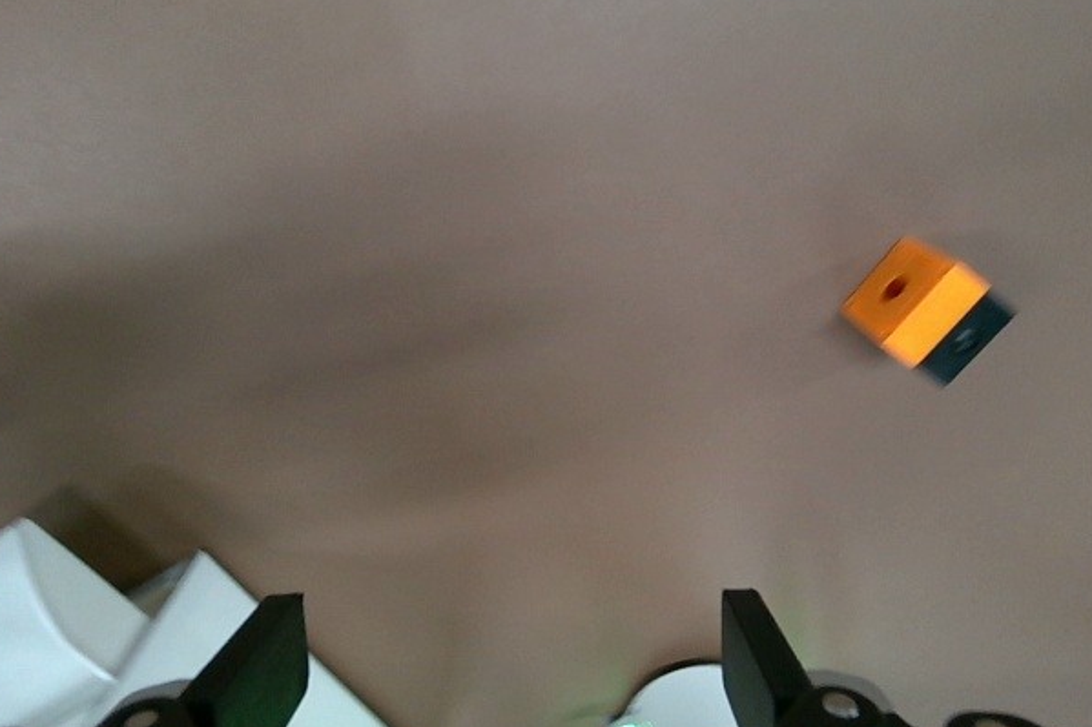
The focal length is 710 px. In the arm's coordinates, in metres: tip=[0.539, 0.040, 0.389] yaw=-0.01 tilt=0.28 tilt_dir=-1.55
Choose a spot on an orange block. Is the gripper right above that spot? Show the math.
Orange block: pixel (917, 294)
Spot straight below the gripper: (535, 224)
Offset right in the image ≈ 0.269 m
Offset up in the image ≈ -0.040 m
Image right, in the arm's axes = (cos(yaw), sin(yaw)) = (cos(-0.01), sin(-0.01)) = (1.000, -0.010)
Image up, in the arm's axes = (-sin(yaw), cos(yaw)) = (0.010, 1.000)
Move = offset right * image right + offset up * image up = 0.269 * (1.000, -0.010) + (-0.040) * (0.010, 1.000) = (0.269, -0.043) m
New position = tip + move = (0.539, 0.040) + (0.269, -0.043) = (0.808, -0.003) m
Distance to move = sqrt(0.269^2 + (-0.043)^2) = 0.272 m
Lined up (within 0.02 m)? 0.272 >= 0.02, so no
